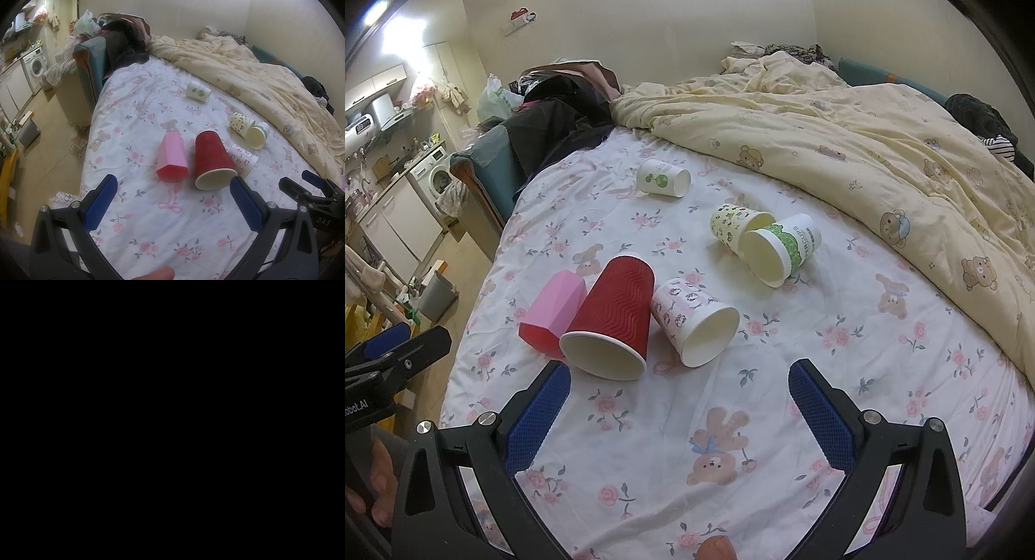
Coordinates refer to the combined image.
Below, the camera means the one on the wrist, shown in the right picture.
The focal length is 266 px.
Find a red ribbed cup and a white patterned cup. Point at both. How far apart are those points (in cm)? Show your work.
Red ribbed cup: pixel (610, 319), depth ≈ 22.6 cm
White patterned cup: pixel (694, 321), depth ≈ 22.1 cm
Offset across the image ≈ 7.3 cm
Depth offset = 22.6 - 22.1 = 0.5 cm
Distance = √(offset across the image² + depth offset²) = √(7.3² + 0.5²) = 7.3 cm
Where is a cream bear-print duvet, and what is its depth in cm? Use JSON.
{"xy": [863, 142], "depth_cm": 38.2}
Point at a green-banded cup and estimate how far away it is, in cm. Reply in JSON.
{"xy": [776, 250], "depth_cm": 26.2}
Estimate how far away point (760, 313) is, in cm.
29.0
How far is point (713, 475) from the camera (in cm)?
18.4
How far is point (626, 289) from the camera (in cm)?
26.1
